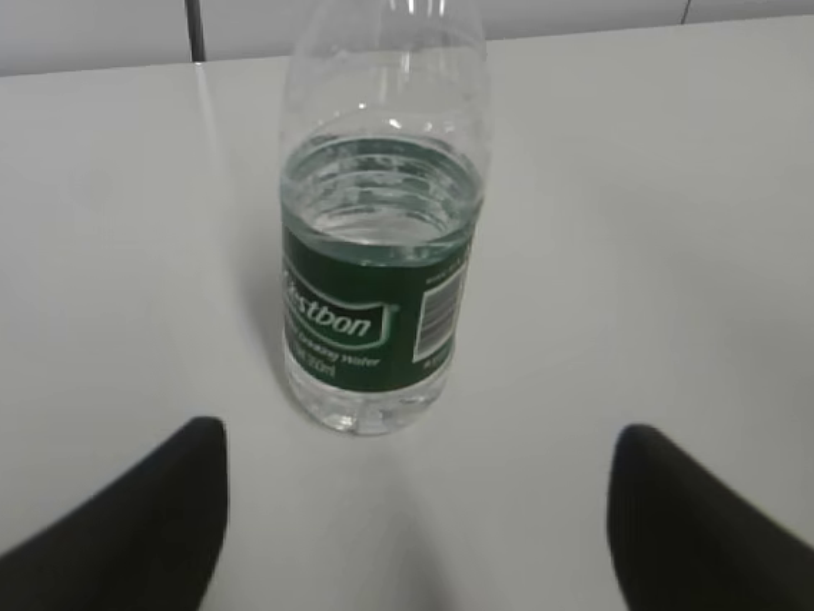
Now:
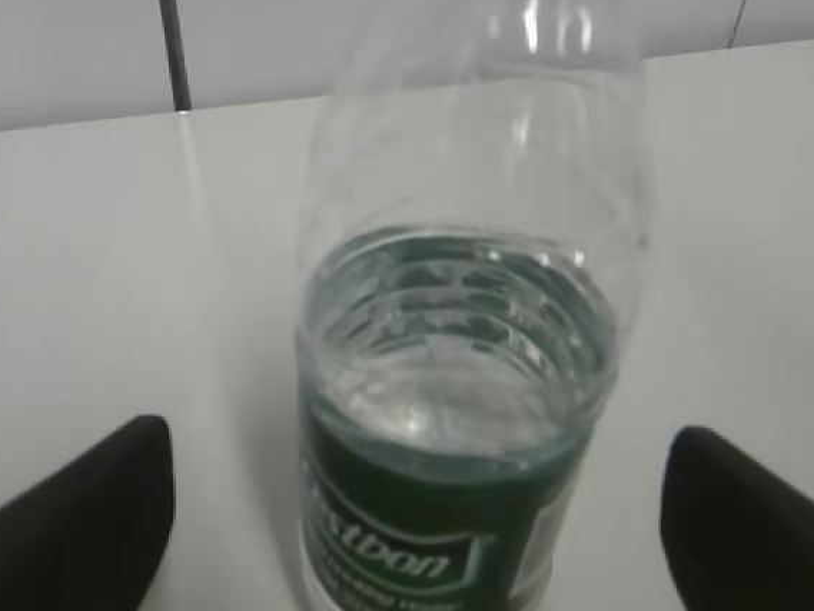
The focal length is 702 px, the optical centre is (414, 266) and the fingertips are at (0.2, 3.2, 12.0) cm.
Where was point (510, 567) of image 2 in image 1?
[410, 333]
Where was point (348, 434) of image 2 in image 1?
[311, 239]
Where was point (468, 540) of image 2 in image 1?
[381, 307]
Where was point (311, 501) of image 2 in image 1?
[289, 297]
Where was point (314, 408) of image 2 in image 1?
[290, 227]
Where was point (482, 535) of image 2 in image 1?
[390, 305]
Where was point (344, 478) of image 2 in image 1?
[308, 269]
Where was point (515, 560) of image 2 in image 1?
[414, 328]
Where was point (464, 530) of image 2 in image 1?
[379, 300]
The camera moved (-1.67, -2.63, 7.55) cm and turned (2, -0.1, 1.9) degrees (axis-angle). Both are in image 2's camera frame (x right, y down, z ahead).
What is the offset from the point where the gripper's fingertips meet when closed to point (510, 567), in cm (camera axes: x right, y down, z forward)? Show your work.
Same point in image 1: (410, 333)
Lens distortion: small
Without the rotation = (410, 333) rotated by (-2, 0.1, -1.9) degrees = (414, 358)
Shift in y = 358 - 567 = -209 px
Pixels from centre = 358 - 266 = 92 px
Depth = (focal length × move down - pixels from centre × move ahead) / shift = (702 × (-2.63) - 92 × 7.55) / (-209) = (-1846.26 - 694.6) / (-209) = -2540.86 / (-209) = 12.2 cm
Right of the camera = (x - centre x) × depth / focal length = (510 - 414) × 12.2 / 702 = 1.7 cm
Down from the camera = (y - centre y) × depth / focal length = (567 - 266) × 12.2 / 702 = 5.2 cm
Offset = (right, down, depth) - fingertips = (1.7, 5.2, 12.2) - (0.2, 3.2, 12.0) = (1.5, 2.0, 0.2) cm
If I closed now, would that point be between the fingertips? no
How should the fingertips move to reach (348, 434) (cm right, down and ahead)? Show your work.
Same point in image 1: (311, 239)
Lens distortion: small
Without the rotation = (311, 239) rotated by (-2, 0.1, -1.9) degrees = (312, 267)
Shift in y = 267 - 434 = -167 px
Pixels from centre = 267 - 266 = 1 px
Depth = (focal length × move down - pixels from centre × move ahead) / shift = (702 × (-2.63) - 1 × 7.55) / (-167) = (-1846.26 - 7.55) / (-167) = -1853.81 / (-167) = 11.1 cm
Right of the camera = (x - centre x) × depth / focal length = (348 - 414) × 11.1 / 702 = -1.0 cm
Down from the camera = (y - centre y) × depth / focal length = (434 - 266) × 11.1 / 702 = 2.7 cm
Offset = (right, down, depth) - fingertips = (-1.0, 2.7, 11.1) - (0.2, 3.2, 12.0) = (-1.2, -0.5, -0.9) cm
If I closed now, would that point be between the fingertips? yes
